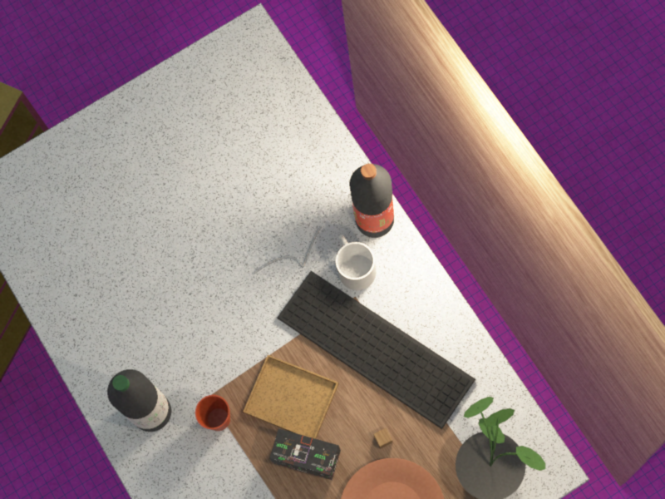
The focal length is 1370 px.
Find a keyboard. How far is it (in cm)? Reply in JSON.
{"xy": [376, 349], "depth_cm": 295.8}
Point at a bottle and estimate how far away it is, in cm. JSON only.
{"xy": [372, 200], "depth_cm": 282.4}
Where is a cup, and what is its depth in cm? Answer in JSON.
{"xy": [213, 412], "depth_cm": 295.5}
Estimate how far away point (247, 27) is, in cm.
322.9
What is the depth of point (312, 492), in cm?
289.3
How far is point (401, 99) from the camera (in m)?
3.507
